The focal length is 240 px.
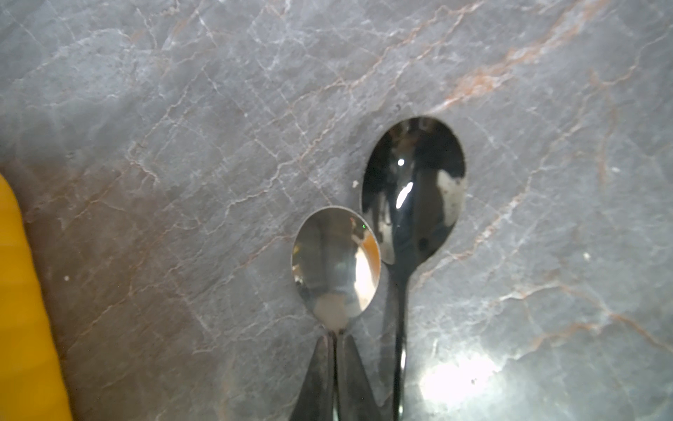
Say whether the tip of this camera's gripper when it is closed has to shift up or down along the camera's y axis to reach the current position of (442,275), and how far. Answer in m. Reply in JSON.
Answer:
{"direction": "up", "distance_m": 0.026}

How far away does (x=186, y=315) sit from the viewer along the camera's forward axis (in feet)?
0.338

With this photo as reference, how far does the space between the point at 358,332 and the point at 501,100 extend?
111 millimetres

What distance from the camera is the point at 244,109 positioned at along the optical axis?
108 mm

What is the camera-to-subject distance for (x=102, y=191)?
0.109m

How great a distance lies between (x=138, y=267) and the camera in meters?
0.106

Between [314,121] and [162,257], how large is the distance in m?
0.089

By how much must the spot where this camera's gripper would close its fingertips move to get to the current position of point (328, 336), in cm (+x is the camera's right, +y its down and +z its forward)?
(-0.2, -0.5, -0.4)

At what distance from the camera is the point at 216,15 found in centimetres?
11.2

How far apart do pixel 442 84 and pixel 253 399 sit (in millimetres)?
151

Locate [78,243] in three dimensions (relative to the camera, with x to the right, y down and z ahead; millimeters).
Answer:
(-118, 13, 108)

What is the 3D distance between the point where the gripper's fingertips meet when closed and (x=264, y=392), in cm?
3.6

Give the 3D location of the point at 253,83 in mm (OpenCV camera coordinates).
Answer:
(-37, -56, 109)

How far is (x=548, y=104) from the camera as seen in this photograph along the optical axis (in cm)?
10.0

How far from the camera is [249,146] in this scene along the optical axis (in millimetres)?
107

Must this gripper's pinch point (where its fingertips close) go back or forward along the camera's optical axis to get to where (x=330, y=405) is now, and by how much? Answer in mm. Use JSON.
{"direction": "back", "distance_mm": 30}

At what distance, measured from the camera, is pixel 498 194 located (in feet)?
0.325

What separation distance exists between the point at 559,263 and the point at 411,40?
0.357 feet

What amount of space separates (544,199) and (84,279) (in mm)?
205

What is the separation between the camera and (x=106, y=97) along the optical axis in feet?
0.369

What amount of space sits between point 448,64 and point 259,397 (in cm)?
15.8

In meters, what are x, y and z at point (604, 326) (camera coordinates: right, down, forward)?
(0.108, 0.042, 0.093)
